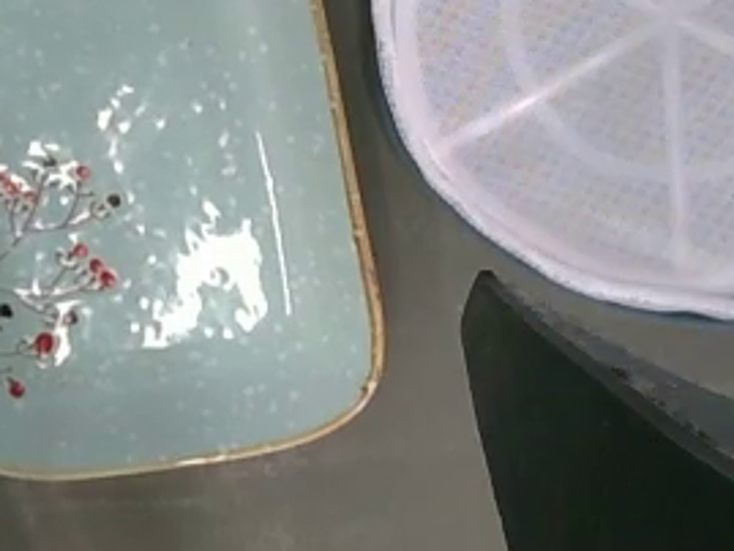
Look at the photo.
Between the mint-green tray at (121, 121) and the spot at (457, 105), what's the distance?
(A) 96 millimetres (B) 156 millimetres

(A)

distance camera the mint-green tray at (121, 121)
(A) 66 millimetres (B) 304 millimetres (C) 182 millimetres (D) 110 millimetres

(B)

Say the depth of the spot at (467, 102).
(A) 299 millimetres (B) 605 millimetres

(A)

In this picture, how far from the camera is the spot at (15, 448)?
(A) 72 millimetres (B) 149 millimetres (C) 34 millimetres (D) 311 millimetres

(D)

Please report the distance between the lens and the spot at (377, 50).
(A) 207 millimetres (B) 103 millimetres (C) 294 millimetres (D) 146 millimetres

(C)

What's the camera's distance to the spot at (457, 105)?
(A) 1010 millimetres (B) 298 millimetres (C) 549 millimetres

(B)

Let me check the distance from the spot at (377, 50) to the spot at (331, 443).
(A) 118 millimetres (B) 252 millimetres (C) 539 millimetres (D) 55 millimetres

(A)

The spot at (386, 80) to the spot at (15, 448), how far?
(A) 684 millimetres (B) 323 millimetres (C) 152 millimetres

(C)

